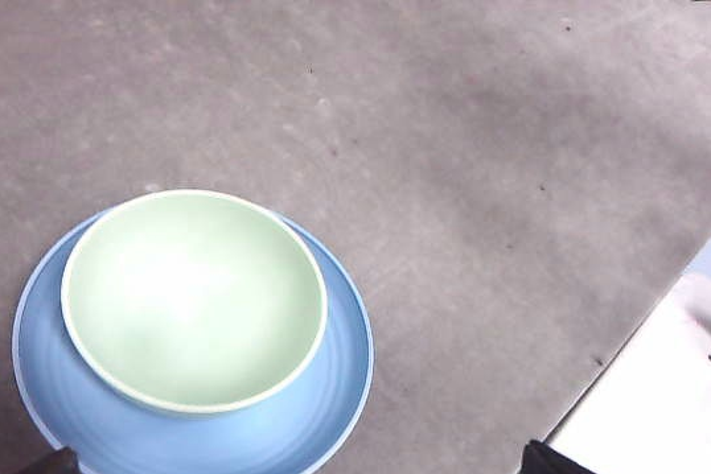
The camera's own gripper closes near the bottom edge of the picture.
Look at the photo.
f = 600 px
Give me the side offset to the pale mint-green ridged ceramic bowl at (194, 304), measured from the fingertips.
=> left by 0.069 meters
Is the blue plate at (233, 458) less than 0.4 meters from where the fingers end? True or false?
=> true
How far away from the viewer does the pale mint-green ridged ceramic bowl at (194, 304) sit?
=> 0.375 meters
